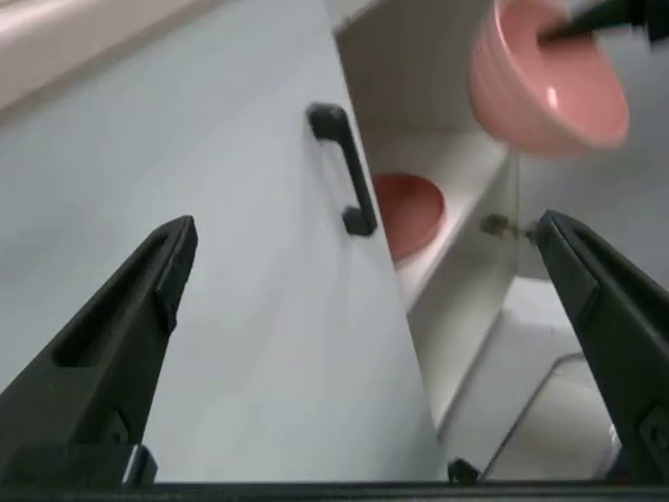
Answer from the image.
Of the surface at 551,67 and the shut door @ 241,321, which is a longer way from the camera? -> surface at 551,67
